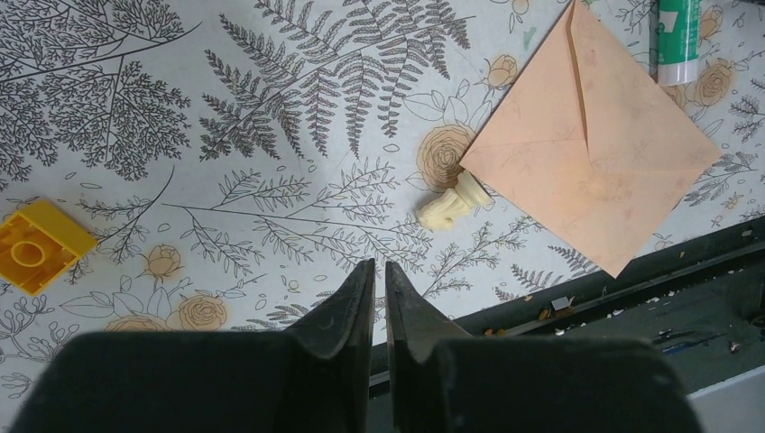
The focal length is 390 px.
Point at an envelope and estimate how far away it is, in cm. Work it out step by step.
Location: (588, 151)
Edges: (540, 222), (648, 75)
Size in pixels = √((648 − 540)² + (222 − 75)²) = 182 px
Real size ≈ 11.2 cm
Distance = focal length × real size / size in pixels = 390 × 11.2 / 182 = 24.0 cm
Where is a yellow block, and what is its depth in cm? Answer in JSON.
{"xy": [46, 241], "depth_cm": 18.3}
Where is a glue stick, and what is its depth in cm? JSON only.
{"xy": [681, 27], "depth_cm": 21.8}
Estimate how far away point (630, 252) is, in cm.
28.2
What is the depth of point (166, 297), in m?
0.223
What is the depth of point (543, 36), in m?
0.220
